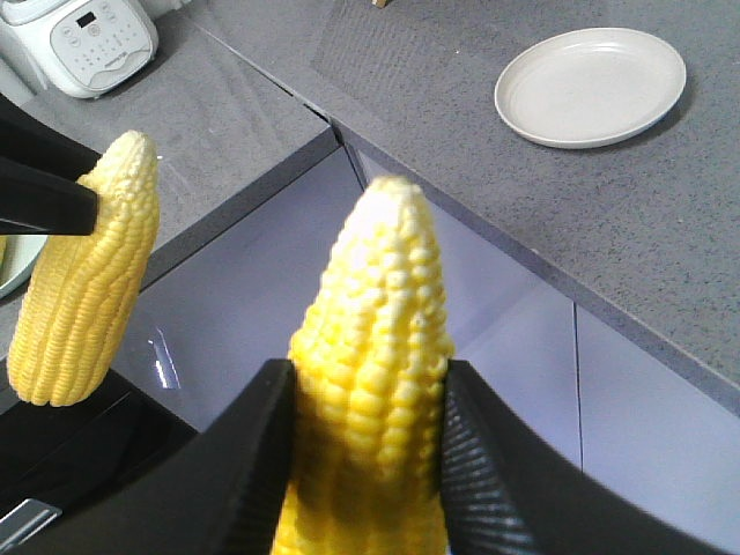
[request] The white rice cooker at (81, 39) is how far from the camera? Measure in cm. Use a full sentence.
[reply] The z-distance from the camera to the white rice cooker at (81, 39) is 92.7 centimeters.
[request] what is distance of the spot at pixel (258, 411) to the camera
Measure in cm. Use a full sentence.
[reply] The estimated depth of the spot at pixel (258, 411) from the camera is 9.1 centimeters.
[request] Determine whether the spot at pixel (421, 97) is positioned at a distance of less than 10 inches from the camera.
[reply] no
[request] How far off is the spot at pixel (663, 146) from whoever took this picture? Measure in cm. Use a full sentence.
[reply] The z-distance from the camera to the spot at pixel (663, 146) is 56.9 centimeters.
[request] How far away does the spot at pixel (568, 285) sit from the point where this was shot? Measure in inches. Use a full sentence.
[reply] The spot at pixel (568, 285) is at a depth of 20.5 inches.
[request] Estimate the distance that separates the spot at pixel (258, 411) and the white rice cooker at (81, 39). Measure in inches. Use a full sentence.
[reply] Measured in 3D, the distance from the spot at pixel (258, 411) to the white rice cooker at (81, 39) is 40.2 inches.
